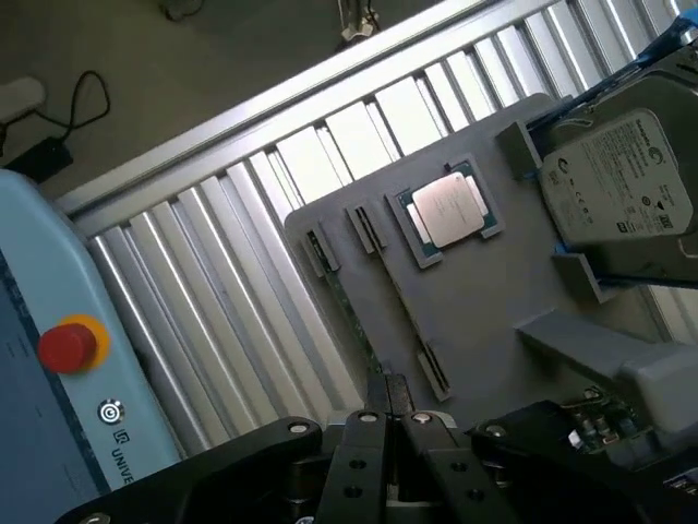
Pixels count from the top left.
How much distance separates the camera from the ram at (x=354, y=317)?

Estimated at 307 mm.

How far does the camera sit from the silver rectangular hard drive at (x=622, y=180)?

Approximately 214 mm.

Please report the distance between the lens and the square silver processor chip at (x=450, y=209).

It's 289 mm away.

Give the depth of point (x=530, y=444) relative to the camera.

Somewhere near 97 mm.

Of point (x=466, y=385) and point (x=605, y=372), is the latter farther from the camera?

No.

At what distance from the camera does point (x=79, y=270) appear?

Roughly 277 mm from the viewpoint.

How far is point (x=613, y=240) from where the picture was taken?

I'd say 243 mm.

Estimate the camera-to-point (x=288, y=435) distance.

100 mm.

